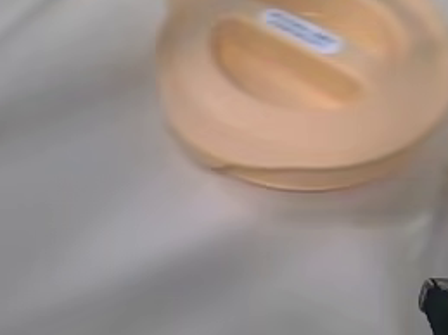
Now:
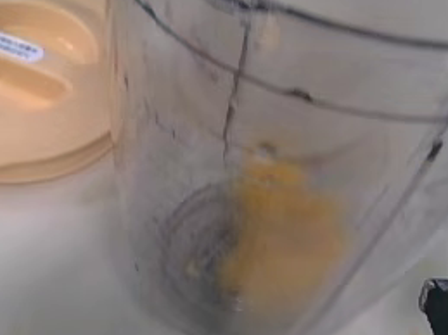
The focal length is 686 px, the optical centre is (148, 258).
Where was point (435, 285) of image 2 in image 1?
on the gripper
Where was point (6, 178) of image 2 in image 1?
[276, 182]
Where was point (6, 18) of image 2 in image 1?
[301, 1]
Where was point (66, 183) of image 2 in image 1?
[342, 198]
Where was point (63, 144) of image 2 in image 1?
[350, 153]
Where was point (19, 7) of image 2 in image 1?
out of view
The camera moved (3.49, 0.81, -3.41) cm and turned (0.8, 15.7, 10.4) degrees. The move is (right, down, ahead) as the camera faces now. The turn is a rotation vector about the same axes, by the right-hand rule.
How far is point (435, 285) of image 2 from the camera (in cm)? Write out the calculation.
Same point in image 1: it moves with the camera, so can't triangulate
Estimated depth ≈ 10.0 cm
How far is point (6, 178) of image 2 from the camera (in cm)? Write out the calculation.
Same point in image 1: (276, 182)
Lens distortion: small
Corrected for the turn = (276, 182) rotated by (-0.8, -15.7, -10.4) degrees = (73, 188)
Shift in x = 73 − 6 = 67 px
Pixels from centre = 73 − 148 = -75 px
Depth = (focal length × move right − pixels from centre × move ahead) ÷ shift = (686 × 3.49 − (-75) × (-3.41)) ÷ 67 = (2394.14 − 255.75) ÷ 67 = 2138.39 ÷ 67 = 31.9 cm
